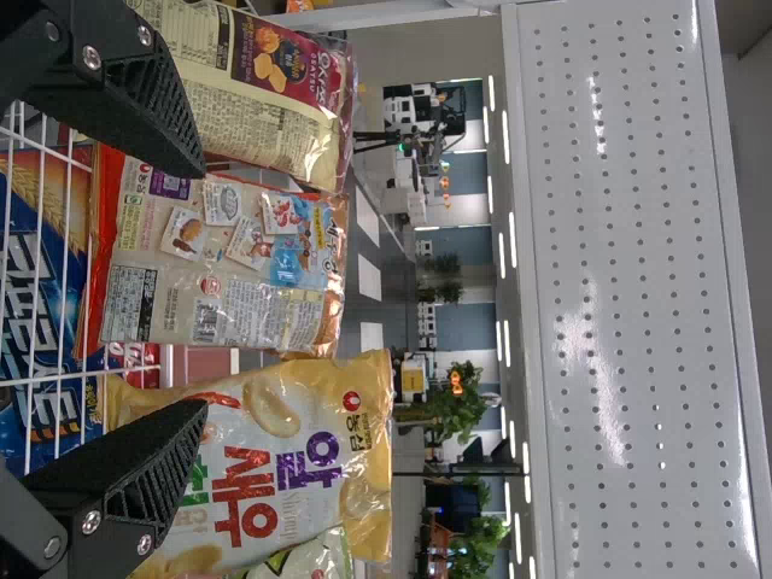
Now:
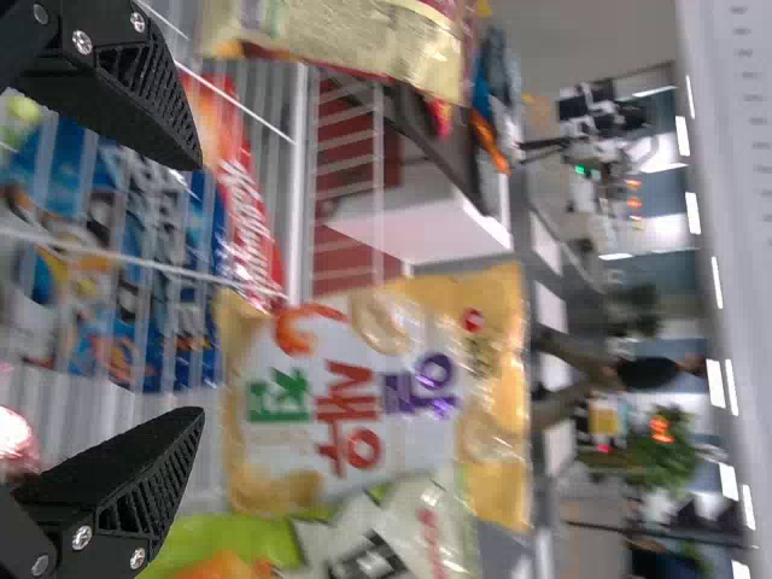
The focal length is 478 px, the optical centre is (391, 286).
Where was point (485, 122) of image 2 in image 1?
hidden
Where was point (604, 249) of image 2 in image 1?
[418, 222]
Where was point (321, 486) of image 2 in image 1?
[218, 558]
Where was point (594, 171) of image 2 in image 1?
[413, 151]
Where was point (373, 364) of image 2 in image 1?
[268, 447]
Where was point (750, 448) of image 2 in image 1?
[537, 490]
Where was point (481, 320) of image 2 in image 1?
[359, 401]
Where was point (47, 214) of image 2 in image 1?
out of view
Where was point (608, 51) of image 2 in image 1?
[434, 58]
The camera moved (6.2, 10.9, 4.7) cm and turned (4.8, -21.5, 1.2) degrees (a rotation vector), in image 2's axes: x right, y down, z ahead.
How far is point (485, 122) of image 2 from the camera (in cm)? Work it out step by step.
Match in image 1: hidden, so can't triangulate
Depth ≈ 150.9 cm
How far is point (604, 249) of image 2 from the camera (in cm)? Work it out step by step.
Match in image 1: (418, 222)
Lens distortion: small
Without the rotation = (418, 222) rotated by (-4.8, 21.5, -1.2) degrees = (609, 256)
Shift in y = 256 - 249 = 7 px, too small to triangulate
Depth ≈ 669.4 cm
